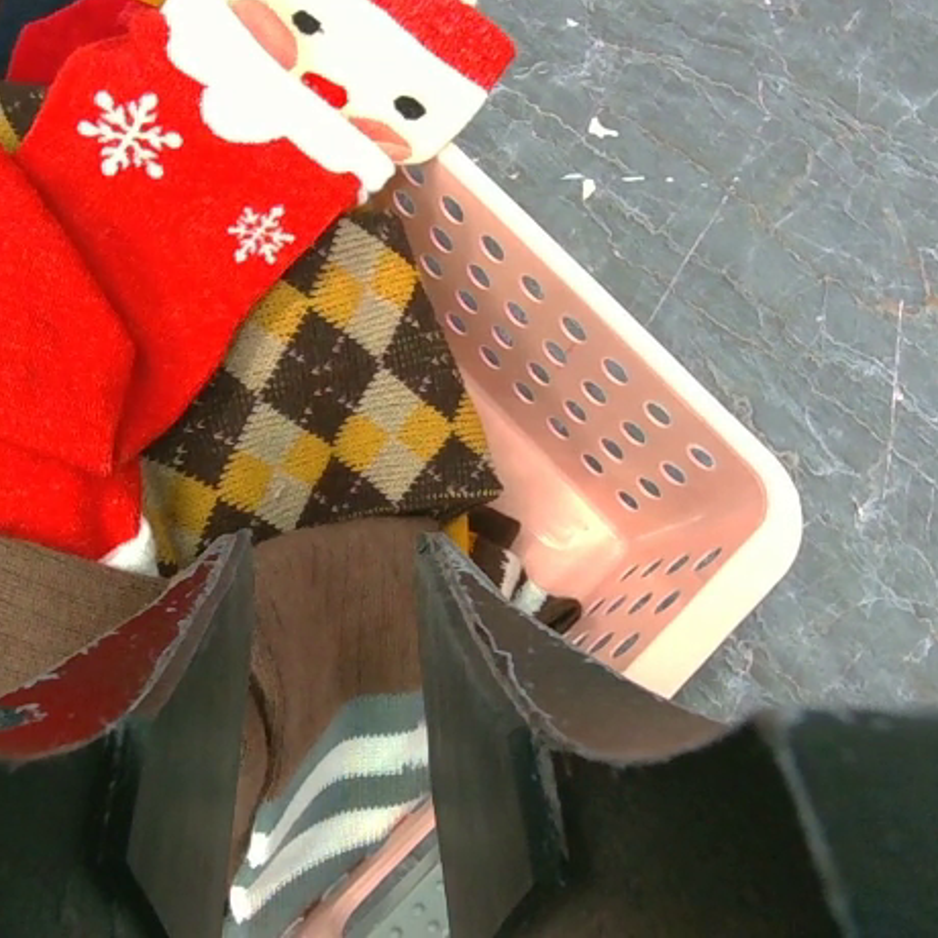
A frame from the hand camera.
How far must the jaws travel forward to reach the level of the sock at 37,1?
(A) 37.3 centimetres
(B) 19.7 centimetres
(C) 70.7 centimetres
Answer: (B) 19.7 centimetres
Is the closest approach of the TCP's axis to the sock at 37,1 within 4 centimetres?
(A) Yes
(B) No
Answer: (B) No
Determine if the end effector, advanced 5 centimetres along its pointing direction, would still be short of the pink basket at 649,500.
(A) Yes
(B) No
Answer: (A) Yes
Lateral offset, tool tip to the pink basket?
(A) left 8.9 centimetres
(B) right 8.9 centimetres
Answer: (B) right 8.9 centimetres
